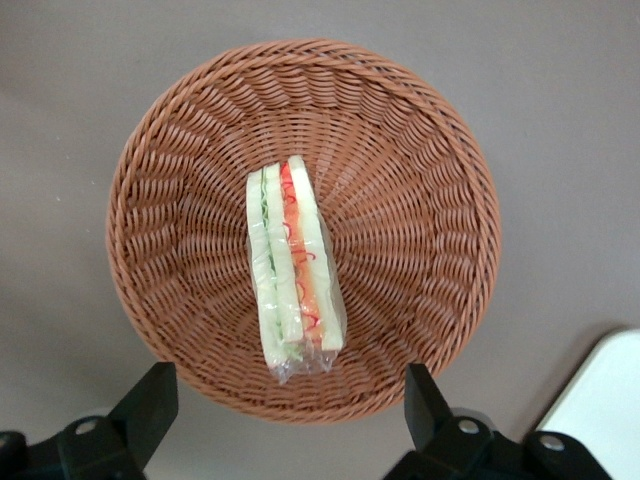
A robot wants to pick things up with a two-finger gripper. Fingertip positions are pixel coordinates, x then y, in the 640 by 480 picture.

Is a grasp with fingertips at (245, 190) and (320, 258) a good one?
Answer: No

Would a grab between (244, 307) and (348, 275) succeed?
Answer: Yes

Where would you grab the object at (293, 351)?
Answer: [[233, 291], [350, 274]]

